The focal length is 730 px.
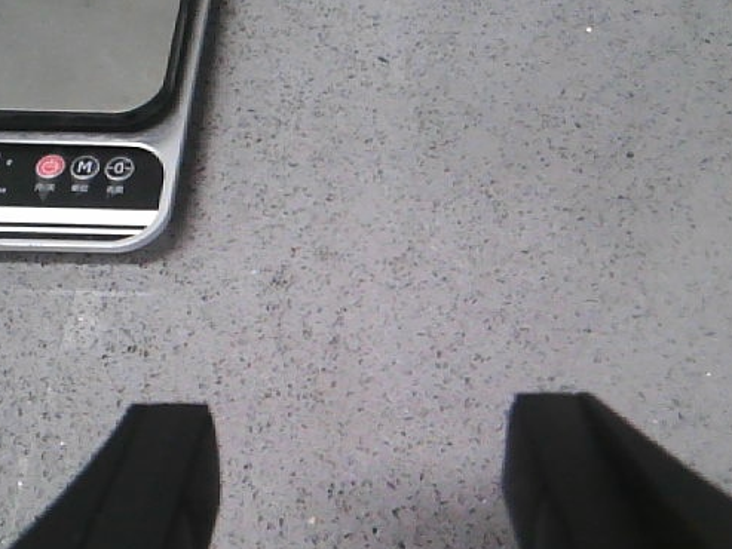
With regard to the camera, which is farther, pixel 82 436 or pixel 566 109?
pixel 566 109

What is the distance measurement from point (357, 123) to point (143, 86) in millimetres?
99

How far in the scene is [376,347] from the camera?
0.293 metres

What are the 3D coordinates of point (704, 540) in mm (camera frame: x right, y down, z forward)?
(33, 26, 74)

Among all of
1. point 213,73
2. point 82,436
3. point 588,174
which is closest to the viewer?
point 82,436

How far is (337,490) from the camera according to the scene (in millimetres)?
266

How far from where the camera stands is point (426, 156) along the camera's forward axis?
0.340 m

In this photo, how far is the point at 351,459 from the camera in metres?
0.271

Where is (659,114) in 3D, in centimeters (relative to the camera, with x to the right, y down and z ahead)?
(14.0, -7.6, 35.4)

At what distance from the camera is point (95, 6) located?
33.4cm

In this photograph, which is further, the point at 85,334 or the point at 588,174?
the point at 588,174

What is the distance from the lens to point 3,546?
0.255m

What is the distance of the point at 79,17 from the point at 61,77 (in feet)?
0.122

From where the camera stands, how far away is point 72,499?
0.085 metres

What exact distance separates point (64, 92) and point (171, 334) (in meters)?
0.115

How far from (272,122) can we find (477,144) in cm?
9.8

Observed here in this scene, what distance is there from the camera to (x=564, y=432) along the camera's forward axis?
0.332 feet

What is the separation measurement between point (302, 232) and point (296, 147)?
47 mm

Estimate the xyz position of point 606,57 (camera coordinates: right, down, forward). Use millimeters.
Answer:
(121, -110, 372)

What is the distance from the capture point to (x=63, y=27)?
0.328m

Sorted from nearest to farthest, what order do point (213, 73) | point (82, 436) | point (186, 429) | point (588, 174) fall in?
1. point (186, 429)
2. point (82, 436)
3. point (588, 174)
4. point (213, 73)

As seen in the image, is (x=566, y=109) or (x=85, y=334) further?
(x=566, y=109)

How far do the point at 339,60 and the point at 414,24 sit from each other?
47 mm
